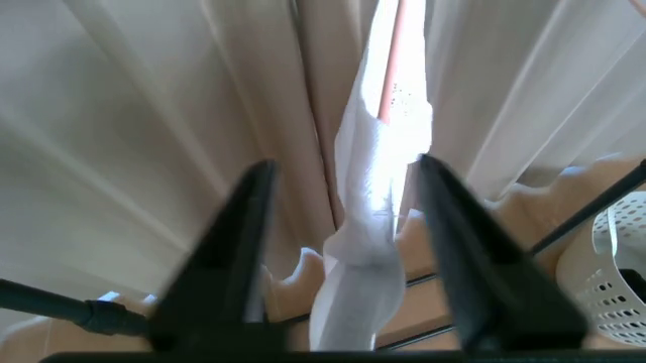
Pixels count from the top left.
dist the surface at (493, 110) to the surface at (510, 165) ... 37.5cm
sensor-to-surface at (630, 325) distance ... 81.8cm
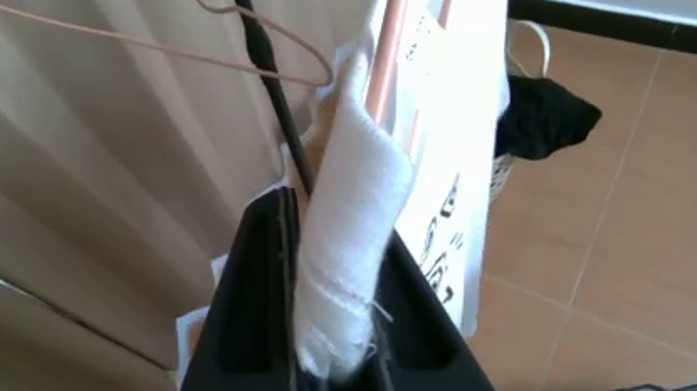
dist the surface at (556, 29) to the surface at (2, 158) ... 152.5cm
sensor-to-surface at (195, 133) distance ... 115.6cm
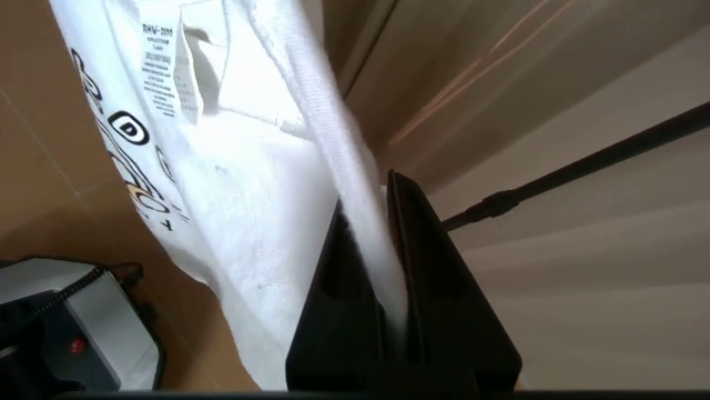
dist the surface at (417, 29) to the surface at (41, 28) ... 124.7cm
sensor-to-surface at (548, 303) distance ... 103.5cm
